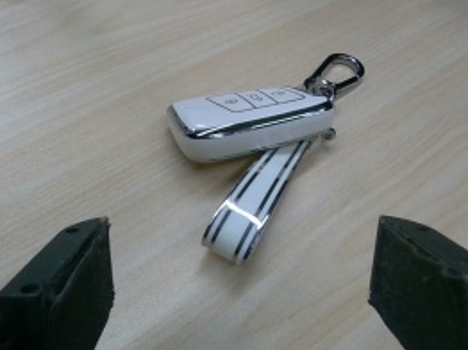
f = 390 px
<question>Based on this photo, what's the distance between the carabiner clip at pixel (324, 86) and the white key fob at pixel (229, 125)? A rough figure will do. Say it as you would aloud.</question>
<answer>Three inches</answer>
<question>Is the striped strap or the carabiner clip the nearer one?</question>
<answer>The striped strap</answer>
